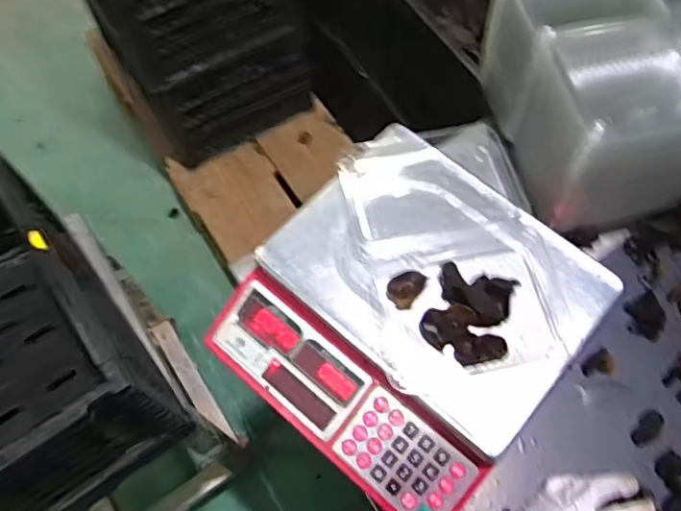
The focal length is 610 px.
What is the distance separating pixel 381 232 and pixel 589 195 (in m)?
0.225

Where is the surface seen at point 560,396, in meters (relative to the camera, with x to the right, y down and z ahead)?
(0.233, 0.149, 0.630)

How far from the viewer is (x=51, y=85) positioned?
5.604ft

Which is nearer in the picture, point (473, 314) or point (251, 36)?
point (473, 314)

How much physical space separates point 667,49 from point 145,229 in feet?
4.334

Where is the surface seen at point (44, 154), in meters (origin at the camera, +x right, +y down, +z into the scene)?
(-0.760, -0.263, 1.641)

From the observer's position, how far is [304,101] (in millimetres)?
1556

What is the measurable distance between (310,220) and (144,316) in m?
0.777

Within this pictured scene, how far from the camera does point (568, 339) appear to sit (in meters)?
0.548

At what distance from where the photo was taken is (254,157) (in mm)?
1523

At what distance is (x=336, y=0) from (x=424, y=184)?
739 millimetres

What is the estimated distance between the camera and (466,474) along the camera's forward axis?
0.540 m

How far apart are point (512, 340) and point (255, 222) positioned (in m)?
1.025

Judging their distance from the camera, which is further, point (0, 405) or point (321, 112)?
point (321, 112)

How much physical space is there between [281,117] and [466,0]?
66.1 cm

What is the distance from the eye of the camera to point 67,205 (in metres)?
1.592

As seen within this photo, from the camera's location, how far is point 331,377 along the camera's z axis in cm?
58.9

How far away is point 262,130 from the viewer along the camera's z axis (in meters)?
1.542

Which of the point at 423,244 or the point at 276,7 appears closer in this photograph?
the point at 423,244

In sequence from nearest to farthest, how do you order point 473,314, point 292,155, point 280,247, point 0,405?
1. point 473,314
2. point 280,247
3. point 0,405
4. point 292,155

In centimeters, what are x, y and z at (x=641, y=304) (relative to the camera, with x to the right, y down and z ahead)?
(34.2, 5.6, 66.6)

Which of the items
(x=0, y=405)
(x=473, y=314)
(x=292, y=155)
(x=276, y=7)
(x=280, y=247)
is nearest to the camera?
(x=473, y=314)

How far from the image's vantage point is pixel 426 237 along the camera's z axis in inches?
23.30
